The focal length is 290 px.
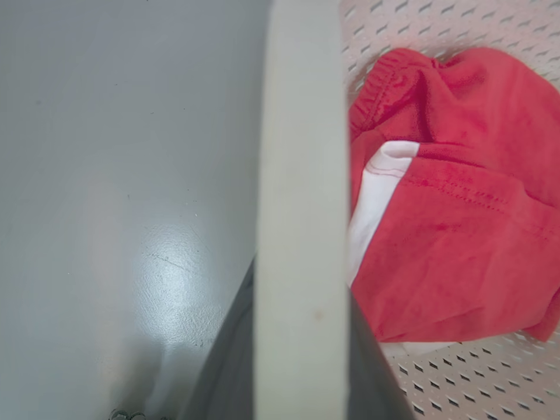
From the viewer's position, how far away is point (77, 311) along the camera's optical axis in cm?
33.9

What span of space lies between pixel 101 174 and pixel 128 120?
0.07m

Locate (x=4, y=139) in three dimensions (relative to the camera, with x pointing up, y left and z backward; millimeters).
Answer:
(76, 299, -309)

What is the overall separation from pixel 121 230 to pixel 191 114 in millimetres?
163

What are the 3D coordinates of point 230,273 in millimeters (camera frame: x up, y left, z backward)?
(-82, 65, -376)

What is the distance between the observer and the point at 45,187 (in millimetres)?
323

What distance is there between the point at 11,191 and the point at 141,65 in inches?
7.84

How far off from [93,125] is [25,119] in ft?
0.22

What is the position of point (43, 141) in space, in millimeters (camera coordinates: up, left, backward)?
(76, 263, -318)

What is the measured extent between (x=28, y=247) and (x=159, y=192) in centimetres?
15.1

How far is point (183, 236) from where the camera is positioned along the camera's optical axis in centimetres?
36.3

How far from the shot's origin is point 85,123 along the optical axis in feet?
1.07

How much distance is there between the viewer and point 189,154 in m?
0.36

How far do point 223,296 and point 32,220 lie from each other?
231mm

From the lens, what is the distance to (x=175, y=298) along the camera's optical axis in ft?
1.19

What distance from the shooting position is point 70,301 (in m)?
0.34

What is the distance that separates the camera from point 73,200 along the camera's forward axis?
0.33m

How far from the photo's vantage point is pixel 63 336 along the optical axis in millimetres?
338
